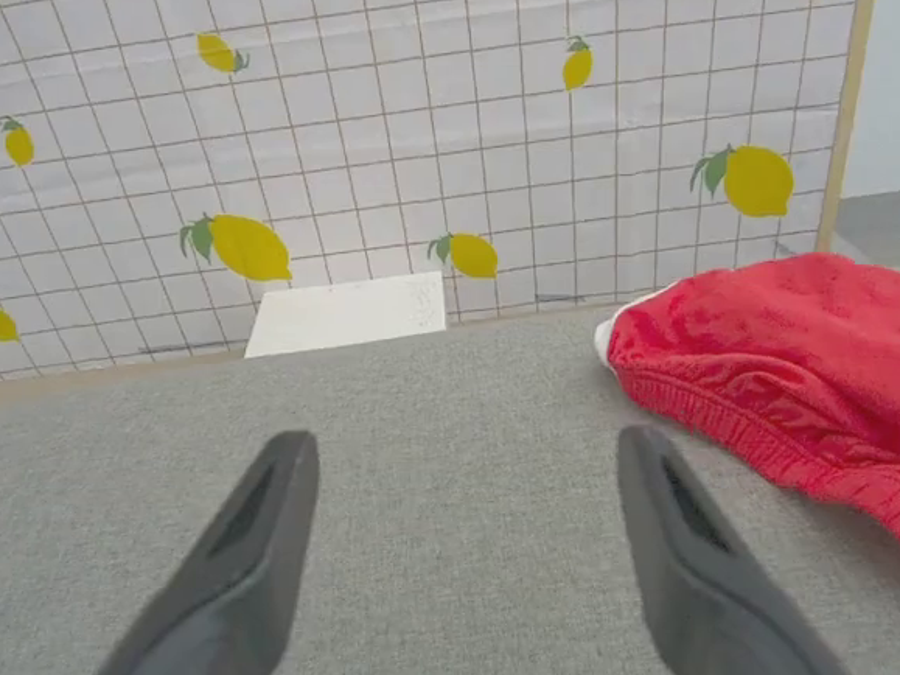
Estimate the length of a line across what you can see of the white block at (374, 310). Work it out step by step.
True size ~ 21.7 cm
Endpoints: (254, 325), (444, 302)
Size in pixels = sqrt((444 - 254)**2 + (325 - 302)**2) = 191 px
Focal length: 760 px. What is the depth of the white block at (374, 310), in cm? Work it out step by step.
Distance from the camera = focal length * true size / size in pixels = 760 * 21.7 / 191 = 86.3 cm
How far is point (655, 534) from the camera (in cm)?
9.3
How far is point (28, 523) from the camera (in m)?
0.319
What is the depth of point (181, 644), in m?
0.071
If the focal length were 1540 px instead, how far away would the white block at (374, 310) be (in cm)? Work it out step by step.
Distance from the camera = focal length * true size / size in pixels = 1540 * 21.7 / 191 = 175.0 cm
